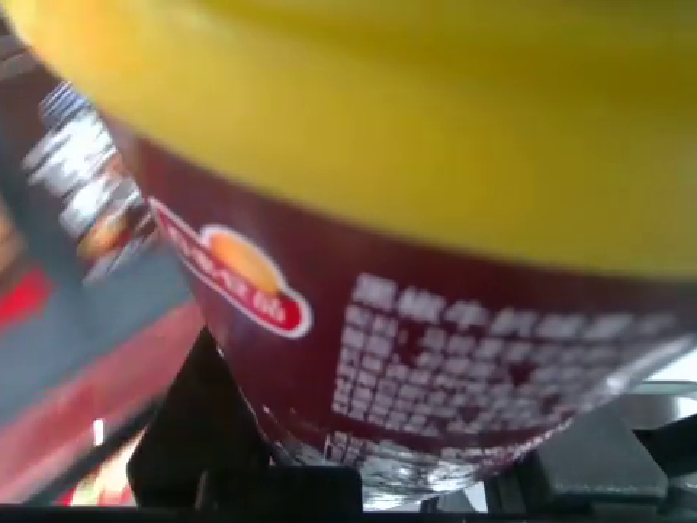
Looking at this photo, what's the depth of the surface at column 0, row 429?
9.9 inches.

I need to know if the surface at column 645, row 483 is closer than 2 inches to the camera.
No.

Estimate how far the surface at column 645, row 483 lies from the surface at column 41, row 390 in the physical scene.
11.6 inches.

